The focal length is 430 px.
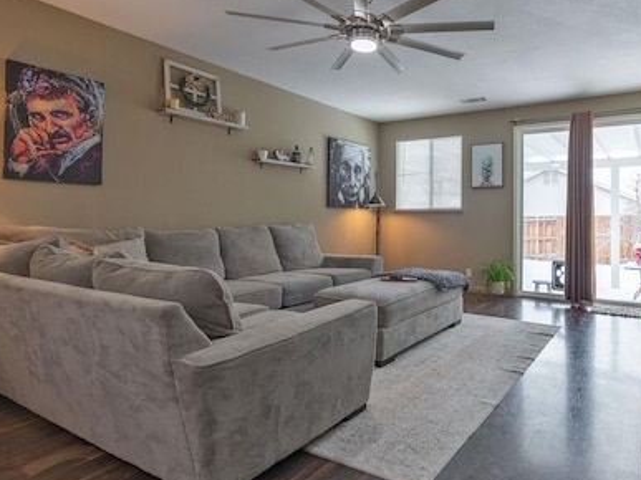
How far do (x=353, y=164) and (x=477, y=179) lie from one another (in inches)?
69.1

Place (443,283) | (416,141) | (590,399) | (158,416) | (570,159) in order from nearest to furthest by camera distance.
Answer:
(158,416), (590,399), (443,283), (570,159), (416,141)

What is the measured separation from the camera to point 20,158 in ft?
10.9

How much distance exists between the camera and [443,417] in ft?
7.07

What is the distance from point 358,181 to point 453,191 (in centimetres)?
137

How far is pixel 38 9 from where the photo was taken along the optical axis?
3360mm

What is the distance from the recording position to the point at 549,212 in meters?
5.24

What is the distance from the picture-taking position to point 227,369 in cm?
155

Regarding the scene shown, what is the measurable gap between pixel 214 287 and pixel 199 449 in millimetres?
555

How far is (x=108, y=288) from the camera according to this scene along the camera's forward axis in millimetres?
1941

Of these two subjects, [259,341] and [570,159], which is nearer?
[259,341]

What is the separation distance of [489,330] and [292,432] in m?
2.49

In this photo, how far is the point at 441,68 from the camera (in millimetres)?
4032

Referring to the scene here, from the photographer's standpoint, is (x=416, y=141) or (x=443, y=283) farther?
(x=416, y=141)

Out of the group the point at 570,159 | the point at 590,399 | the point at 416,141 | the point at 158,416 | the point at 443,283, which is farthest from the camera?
the point at 416,141

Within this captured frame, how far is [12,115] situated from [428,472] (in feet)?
11.2

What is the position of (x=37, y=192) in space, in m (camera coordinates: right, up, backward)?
(-1.93, 0.33, -3.43)

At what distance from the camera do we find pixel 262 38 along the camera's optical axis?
3.66m

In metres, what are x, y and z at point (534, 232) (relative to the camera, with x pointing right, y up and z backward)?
(2.91, 0.10, -5.36)

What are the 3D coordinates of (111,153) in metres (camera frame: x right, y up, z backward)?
(-1.61, 0.70, -3.78)

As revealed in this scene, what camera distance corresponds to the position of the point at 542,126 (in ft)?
16.6

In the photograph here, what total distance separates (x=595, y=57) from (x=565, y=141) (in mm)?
1743

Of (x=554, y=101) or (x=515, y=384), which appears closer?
(x=515, y=384)
